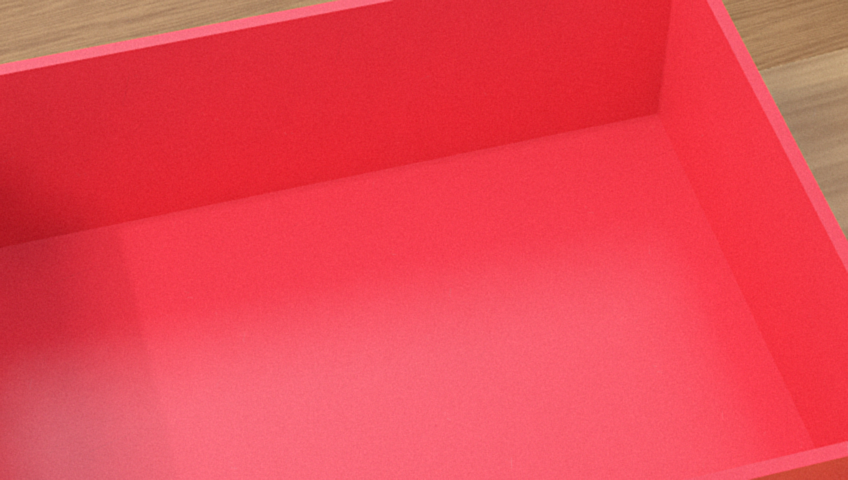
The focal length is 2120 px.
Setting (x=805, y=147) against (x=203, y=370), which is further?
(x=805, y=147)

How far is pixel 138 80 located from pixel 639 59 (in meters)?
0.17

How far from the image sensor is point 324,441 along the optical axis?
64.5 centimetres

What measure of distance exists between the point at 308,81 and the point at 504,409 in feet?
0.40

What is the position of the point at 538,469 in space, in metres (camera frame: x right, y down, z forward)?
(0.035, 0.069, 0.639)

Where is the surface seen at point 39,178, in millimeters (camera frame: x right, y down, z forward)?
(-122, -20, 674)

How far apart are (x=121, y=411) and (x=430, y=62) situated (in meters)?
0.15

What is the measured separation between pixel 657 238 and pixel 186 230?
15.5 centimetres

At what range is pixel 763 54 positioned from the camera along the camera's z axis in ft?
6.25

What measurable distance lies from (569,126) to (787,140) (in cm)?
12.0

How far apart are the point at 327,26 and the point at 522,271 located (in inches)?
4.06

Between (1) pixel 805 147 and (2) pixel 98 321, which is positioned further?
(1) pixel 805 147

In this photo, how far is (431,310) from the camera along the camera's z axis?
67.8 cm

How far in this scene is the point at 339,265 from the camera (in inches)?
27.14

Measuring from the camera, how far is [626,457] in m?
0.64

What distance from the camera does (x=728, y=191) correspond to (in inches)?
26.57

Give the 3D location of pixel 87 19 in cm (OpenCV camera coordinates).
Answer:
(-30.7, -20.1, 193.2)

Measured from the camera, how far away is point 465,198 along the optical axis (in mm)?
708

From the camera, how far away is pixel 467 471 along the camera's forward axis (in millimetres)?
638

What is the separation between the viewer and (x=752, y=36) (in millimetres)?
1920
